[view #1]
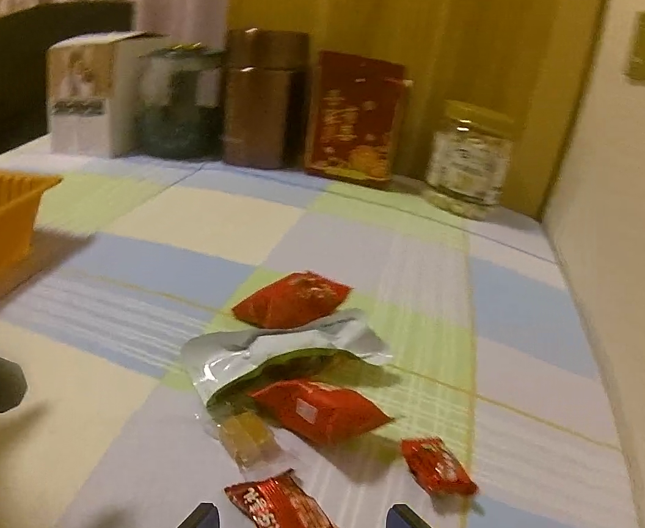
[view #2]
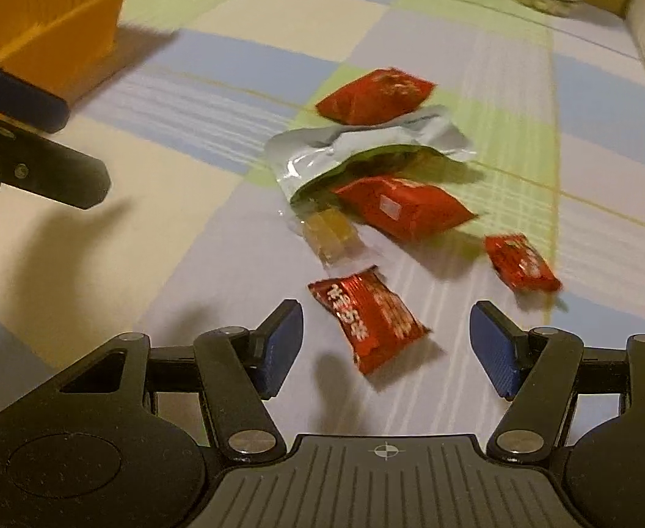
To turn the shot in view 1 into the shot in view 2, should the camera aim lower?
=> Yes
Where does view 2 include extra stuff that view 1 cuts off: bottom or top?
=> Bottom
